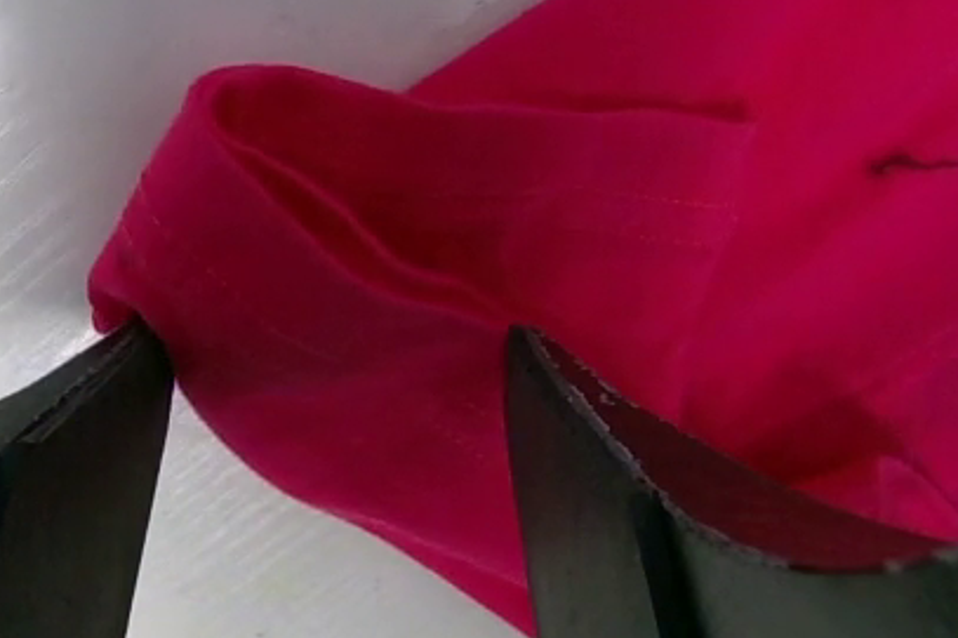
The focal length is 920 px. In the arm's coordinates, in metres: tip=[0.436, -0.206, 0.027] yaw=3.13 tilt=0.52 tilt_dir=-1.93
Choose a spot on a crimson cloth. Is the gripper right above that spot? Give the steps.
Crimson cloth: at (792, 165)
Going straight down, the gripper lands at: (336, 341)
Gap right in the picture: about 0.083 m
Gap up in the picture: about 0.023 m
Picture right, in the arm's axes = (cos(yaw), sin(yaw)) = (cos(3.13), sin(3.13)) = (-1.000, 0.012)
Picture up, in the arm's axes = (-sin(yaw), cos(yaw)) = (-0.012, -1.000)
Move = gap right * picture right + gap up * picture up = 0.083 * (-1.000, 0.012) + 0.023 * (-0.012, -1.000) = (-0.083, -0.022) m
Target = tip + move = (0.436, -0.206) + (-0.083, -0.022) = (0.353, -0.228) m
Length of the move = sqrt((-0.083)^2 + (-0.022)^2) = 0.086 m
Lined up (within 0.02 m)? 0.086 >= 0.02, so no
